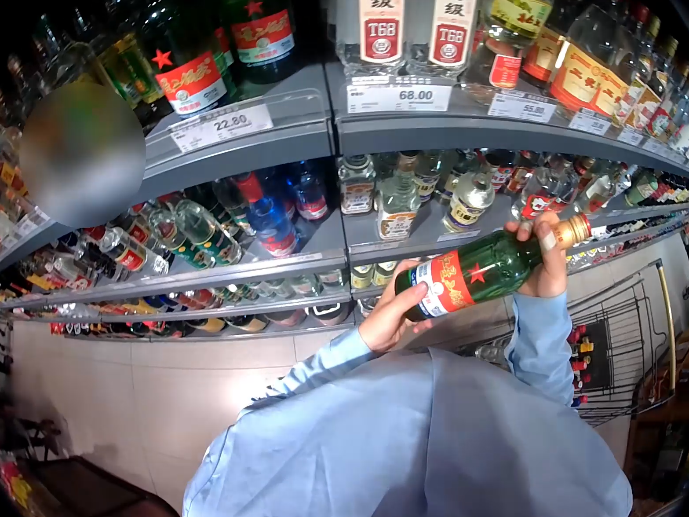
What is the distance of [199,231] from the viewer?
0.501 meters

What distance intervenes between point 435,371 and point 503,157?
460 mm

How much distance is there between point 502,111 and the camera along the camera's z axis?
0.228 meters

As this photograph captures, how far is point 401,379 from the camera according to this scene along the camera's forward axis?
0.788 ft

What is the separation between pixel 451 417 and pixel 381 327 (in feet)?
0.466

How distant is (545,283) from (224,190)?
1.644 ft

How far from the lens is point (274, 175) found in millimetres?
464

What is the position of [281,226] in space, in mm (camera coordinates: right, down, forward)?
(-108, -54, 454)

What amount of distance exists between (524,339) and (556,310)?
0.065m

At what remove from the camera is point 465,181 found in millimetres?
449

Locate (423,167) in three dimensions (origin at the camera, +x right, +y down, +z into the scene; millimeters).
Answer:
(149, -170, 475)

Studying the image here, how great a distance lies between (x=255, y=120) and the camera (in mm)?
223

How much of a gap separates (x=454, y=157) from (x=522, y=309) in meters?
0.335

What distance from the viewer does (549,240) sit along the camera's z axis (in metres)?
0.206

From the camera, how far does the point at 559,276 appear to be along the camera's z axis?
0.214 meters

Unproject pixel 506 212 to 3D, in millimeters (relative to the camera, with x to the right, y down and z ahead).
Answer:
(400, -113, 577)

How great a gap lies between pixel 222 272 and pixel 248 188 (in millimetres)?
301

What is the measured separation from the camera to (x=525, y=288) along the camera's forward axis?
260 millimetres
